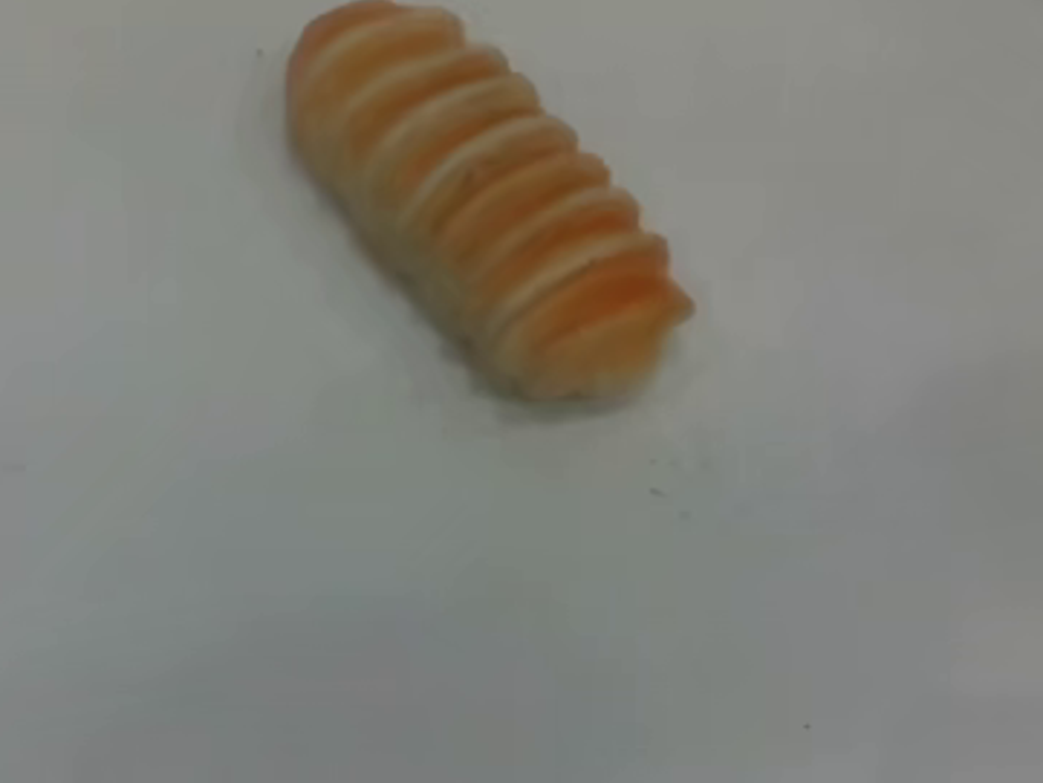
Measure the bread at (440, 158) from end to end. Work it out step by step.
Physical size ~ 13.8 cm
Edge pixels: (314, 20), (643, 381)
Size in the image = sqrt((643 - 314)**2 + (381 - 20)**2) = 488 px
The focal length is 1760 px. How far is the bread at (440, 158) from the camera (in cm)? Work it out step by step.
Depth = focal length * physical size / size in the image = 1760 * 13.8 / 488 = 49.8 cm
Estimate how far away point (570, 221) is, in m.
0.461
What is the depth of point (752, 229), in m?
0.522
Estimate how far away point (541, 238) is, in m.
0.458
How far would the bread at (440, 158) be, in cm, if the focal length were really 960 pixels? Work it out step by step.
Depth = focal length * physical size / size in the image = 960 * 13.8 / 488 = 27.1 cm
